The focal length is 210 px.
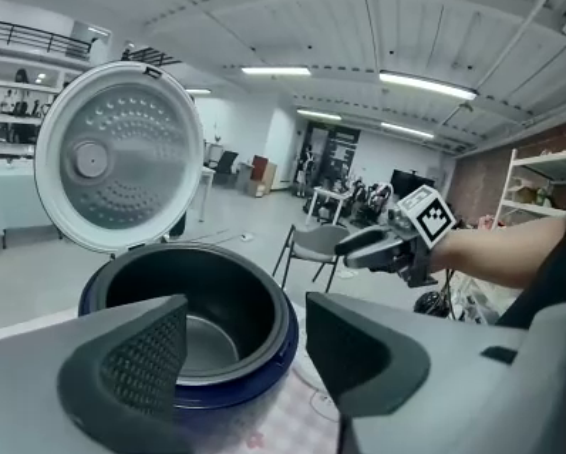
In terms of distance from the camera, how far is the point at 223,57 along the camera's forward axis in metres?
3.129

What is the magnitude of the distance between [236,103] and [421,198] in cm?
494.4

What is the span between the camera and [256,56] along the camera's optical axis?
2996 millimetres

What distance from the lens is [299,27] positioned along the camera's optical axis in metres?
2.094

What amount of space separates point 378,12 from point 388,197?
350.8cm

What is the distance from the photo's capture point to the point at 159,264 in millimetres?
304

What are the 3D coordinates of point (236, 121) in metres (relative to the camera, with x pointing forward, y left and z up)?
(4.417, 1.007, 2.392)

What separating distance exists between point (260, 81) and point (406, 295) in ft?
15.072

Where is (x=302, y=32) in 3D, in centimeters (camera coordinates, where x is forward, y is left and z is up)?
(218.7, -36.9, 254.7)

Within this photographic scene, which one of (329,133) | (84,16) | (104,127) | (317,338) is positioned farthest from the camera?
(329,133)

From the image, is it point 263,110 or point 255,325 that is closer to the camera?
point 255,325

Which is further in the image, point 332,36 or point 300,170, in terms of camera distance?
point 300,170

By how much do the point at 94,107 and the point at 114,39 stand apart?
12.583 feet

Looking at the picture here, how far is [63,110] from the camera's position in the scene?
126 mm

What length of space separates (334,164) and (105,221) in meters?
5.064

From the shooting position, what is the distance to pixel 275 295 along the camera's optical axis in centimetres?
30.1

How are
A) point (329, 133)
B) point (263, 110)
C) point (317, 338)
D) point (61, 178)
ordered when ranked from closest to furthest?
point (317, 338)
point (61, 178)
point (263, 110)
point (329, 133)

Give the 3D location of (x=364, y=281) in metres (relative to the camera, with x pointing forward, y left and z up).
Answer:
(2.767, -1.048, -0.701)

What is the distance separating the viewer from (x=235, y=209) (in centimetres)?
372.5

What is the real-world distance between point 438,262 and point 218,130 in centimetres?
510.0

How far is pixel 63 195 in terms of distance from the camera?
165 millimetres

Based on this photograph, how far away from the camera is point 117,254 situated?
25.5 cm

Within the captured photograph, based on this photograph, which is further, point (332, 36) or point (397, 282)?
point (397, 282)
